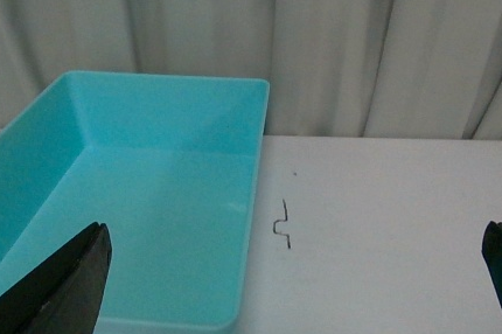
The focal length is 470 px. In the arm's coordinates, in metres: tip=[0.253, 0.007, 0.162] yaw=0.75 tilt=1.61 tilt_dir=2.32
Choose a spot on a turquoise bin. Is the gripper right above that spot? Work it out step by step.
Turquoise bin: at (132, 192)
Where the gripper would land: below the image
Gap right in the image ~ -0.127 m
Gap up in the image ~ 0.337 m
Image right, in the arm's axes = (cos(yaw), sin(yaw)) = (cos(0.75), sin(0.75)) = (0.732, 0.682)
Image up, in the arm's axes = (-sin(yaw), cos(yaw)) = (-0.682, 0.732)
Move = gap right * image right + gap up * image up = -0.127 * (0.732, 0.682) + 0.337 * (-0.682, 0.732) = (-0.323, 0.160) m
Goal = tip + move = (0.253, 0.007) + (-0.323, 0.160) = (-0.070, 0.167) m
Length of the move = sqrt((-0.323)**2 + 0.160**2) = 0.360 m
Lined up (within 0.02 m)? 0.360 >= 0.02, so no
